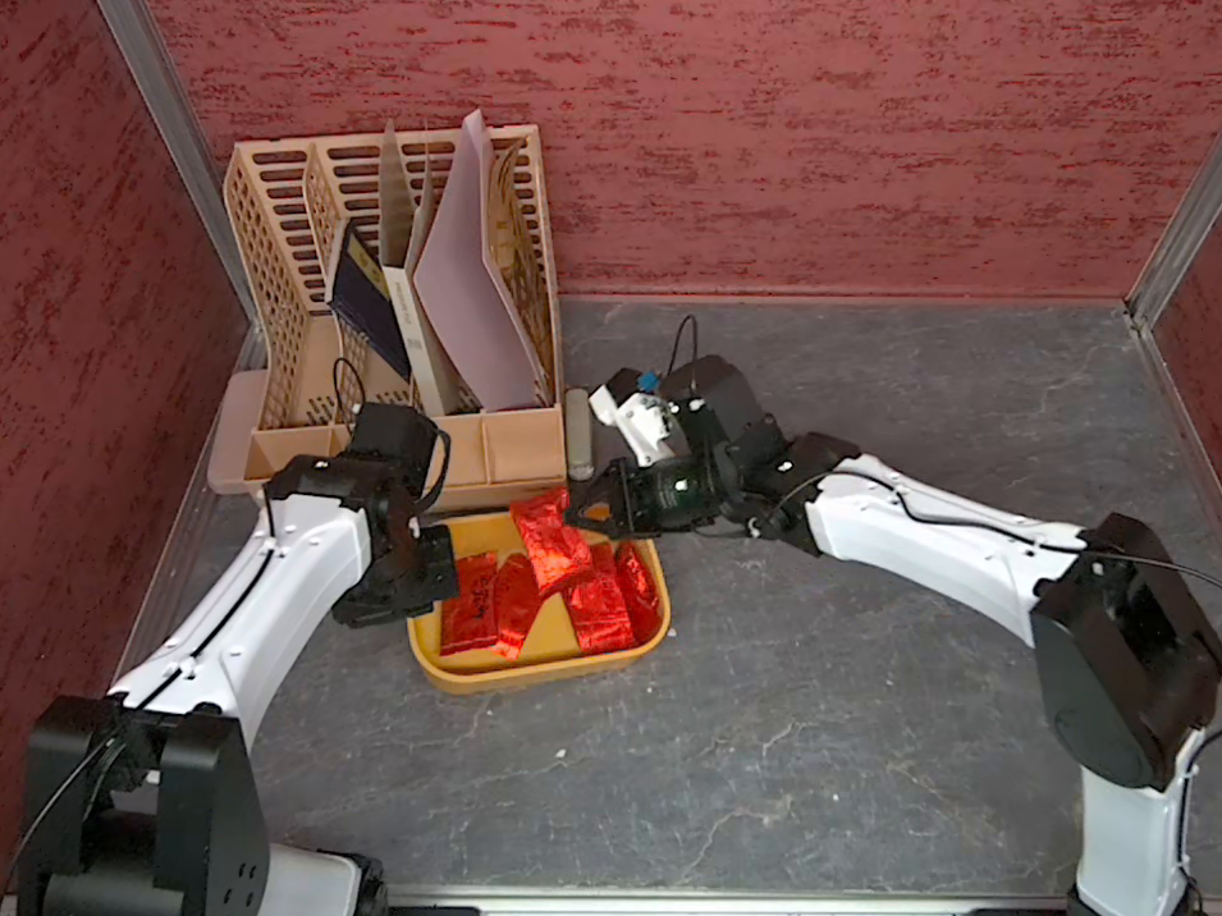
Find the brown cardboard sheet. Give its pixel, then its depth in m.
(393, 169), 1.019 m
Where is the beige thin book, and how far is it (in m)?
(426, 385), 0.954 m
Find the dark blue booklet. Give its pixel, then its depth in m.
(360, 282), 0.973 m
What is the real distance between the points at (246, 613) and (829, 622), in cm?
60.6
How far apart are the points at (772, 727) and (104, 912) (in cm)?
58.6
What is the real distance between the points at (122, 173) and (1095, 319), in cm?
117.1
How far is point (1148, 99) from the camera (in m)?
1.04
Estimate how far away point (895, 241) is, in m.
1.20
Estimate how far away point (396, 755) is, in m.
0.86
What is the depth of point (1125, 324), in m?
1.24
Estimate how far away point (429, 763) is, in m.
0.86
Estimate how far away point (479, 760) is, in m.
0.86
